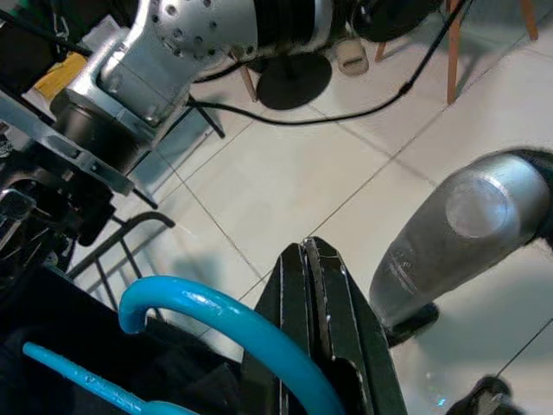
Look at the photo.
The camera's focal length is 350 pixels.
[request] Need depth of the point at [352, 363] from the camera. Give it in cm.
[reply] About 6.4 cm from the camera.
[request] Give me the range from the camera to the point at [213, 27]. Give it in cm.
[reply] 22.1 cm or so.
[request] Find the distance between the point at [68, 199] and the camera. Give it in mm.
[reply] 218 mm or so.
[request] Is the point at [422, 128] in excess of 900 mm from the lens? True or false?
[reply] True
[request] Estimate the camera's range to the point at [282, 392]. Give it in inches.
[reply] 2.4 in or so.
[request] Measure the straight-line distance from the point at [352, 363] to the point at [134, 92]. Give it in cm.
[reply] 22.6 cm or so.
